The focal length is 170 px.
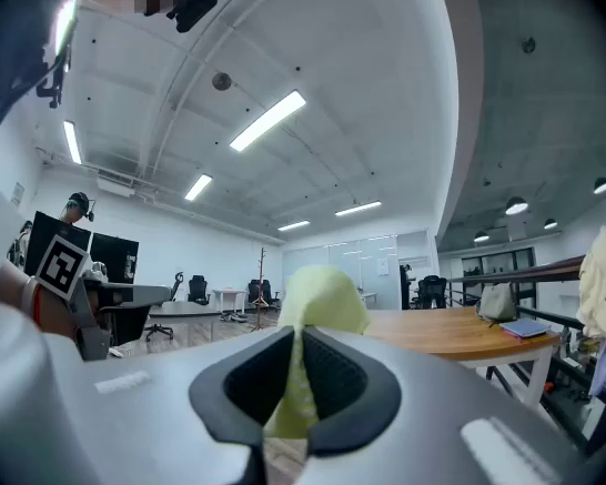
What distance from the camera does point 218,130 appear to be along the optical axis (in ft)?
8.717

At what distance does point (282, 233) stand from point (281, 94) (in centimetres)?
519.2

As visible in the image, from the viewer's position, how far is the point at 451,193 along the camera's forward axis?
75.07 inches

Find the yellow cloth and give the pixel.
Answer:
(320, 304)

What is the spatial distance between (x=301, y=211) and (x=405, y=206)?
3.426 m

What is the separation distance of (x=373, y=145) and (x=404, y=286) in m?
3.824

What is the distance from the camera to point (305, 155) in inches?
140.45

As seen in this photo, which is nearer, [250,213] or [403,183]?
[403,183]

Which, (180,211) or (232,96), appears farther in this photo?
(180,211)

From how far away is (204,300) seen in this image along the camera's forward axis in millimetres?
4141

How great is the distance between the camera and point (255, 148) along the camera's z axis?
10.610 ft

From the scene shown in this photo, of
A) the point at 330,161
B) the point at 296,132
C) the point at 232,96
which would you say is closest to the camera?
the point at 232,96

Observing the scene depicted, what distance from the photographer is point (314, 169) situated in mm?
4020

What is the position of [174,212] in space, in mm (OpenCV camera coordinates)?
(-3719, -883, 4139)

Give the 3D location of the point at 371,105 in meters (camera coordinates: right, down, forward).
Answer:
(1.154, -2.295, 2.270)

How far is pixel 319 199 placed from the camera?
16.854 feet

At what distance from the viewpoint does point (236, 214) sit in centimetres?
550.1

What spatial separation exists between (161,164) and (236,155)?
2.023 m
